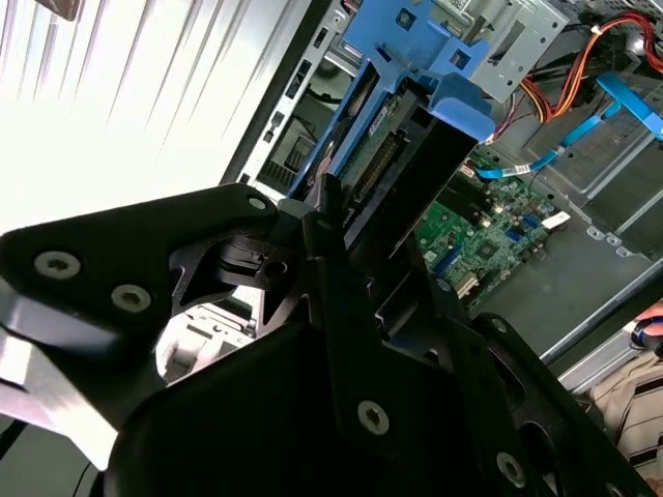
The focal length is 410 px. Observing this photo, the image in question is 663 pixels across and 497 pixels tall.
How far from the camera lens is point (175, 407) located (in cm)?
6.0

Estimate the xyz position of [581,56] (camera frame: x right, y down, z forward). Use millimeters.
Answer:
(207, -156, 333)

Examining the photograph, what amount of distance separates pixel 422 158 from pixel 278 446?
3.47 inches

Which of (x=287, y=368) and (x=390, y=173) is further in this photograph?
(x=390, y=173)

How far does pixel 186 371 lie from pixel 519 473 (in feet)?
2.13

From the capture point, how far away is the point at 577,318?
397 mm

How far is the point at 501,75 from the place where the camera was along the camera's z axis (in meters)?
0.27

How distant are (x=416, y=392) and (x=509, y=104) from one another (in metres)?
0.41

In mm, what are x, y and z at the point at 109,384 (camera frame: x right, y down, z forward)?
(-36, 22, 66)

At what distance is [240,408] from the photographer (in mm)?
65

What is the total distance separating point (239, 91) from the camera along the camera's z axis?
43.9 centimetres

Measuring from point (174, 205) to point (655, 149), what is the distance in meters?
0.50

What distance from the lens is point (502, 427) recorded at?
0.08 meters

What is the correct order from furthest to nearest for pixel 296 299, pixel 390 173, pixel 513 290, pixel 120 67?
1. pixel 513 290
2. pixel 120 67
3. pixel 390 173
4. pixel 296 299

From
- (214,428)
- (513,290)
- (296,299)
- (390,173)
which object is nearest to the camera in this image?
(214,428)

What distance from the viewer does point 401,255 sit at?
136mm

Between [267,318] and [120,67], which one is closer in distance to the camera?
[267,318]

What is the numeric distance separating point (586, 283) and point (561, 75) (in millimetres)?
202

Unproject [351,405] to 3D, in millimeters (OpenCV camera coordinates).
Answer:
(4, 26, 67)

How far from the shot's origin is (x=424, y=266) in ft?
0.43

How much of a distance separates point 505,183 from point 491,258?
3.86 inches

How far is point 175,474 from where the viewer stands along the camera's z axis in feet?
0.17
